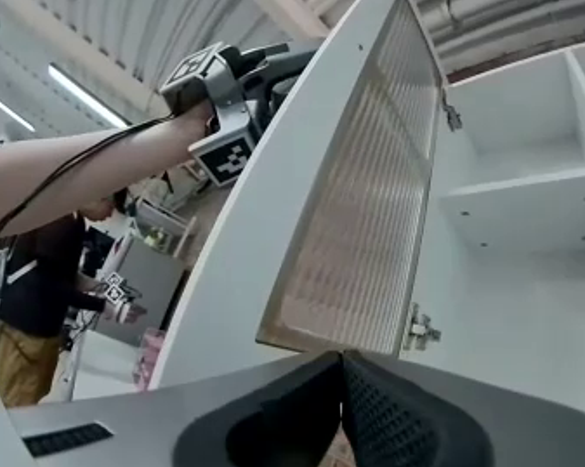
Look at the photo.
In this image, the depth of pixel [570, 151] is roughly 40.0 cm.
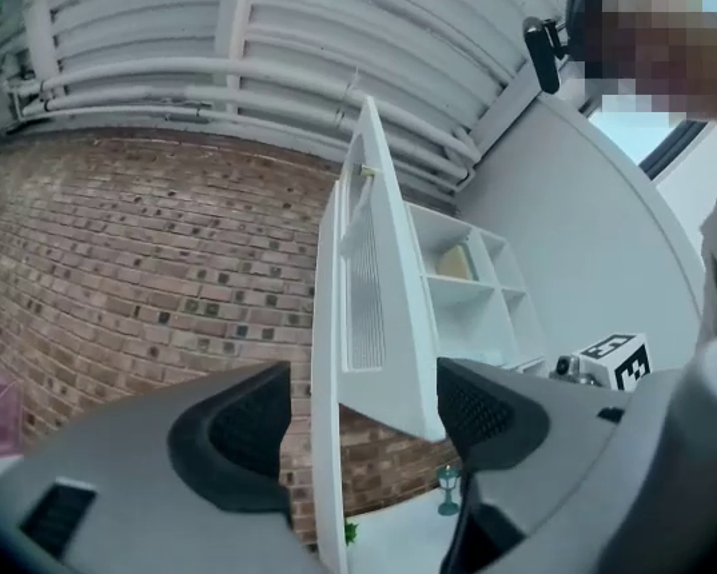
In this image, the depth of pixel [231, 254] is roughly 72.8 cm.
